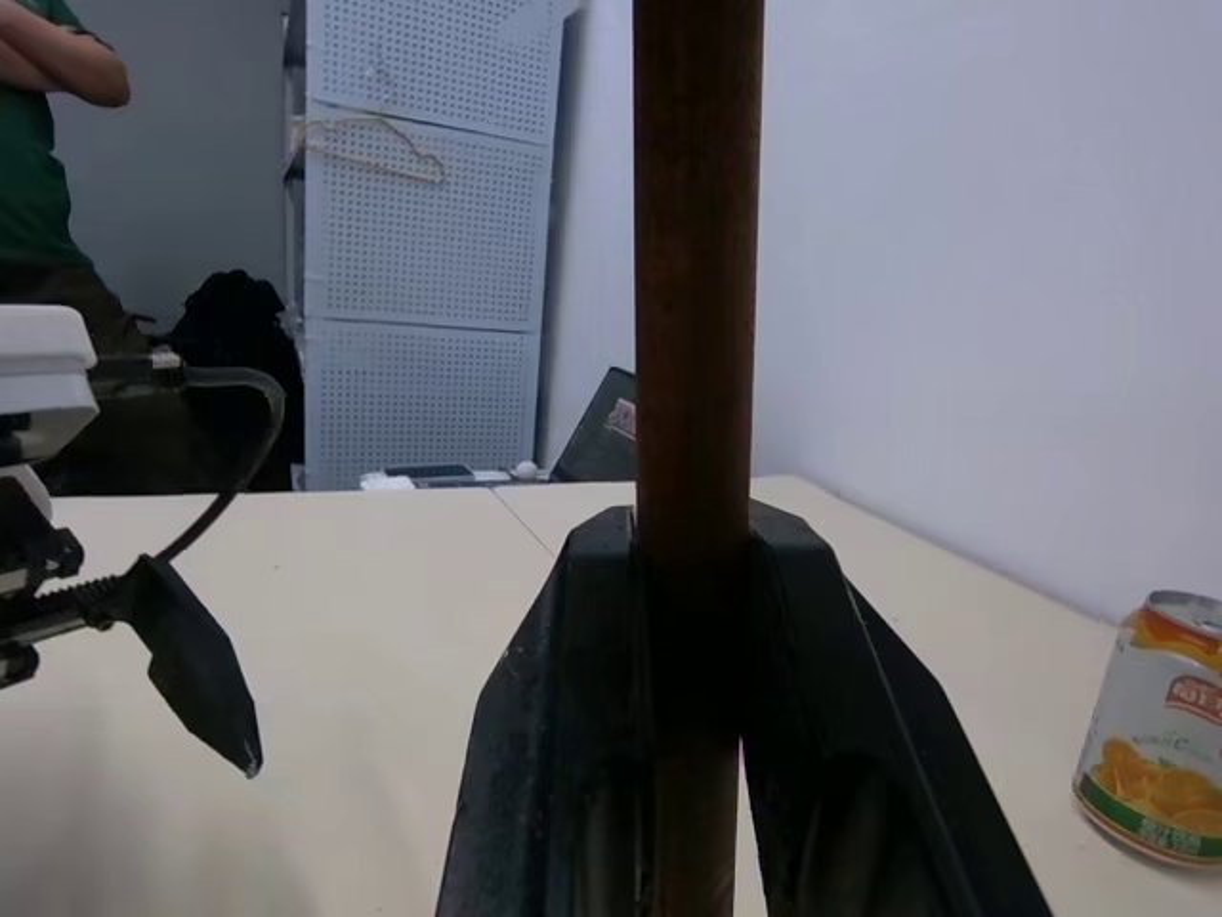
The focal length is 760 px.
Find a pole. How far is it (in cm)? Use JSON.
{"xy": [697, 52], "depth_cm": 6.6}
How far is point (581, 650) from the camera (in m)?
0.07
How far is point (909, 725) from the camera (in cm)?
6.2
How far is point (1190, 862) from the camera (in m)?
0.35
